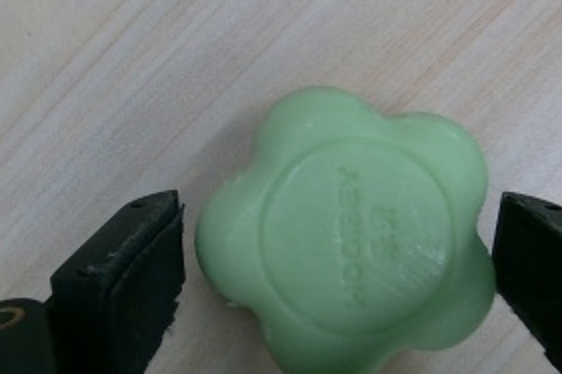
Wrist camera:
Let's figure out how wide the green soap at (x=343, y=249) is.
2.2 in
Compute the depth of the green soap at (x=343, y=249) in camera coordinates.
3.3 in
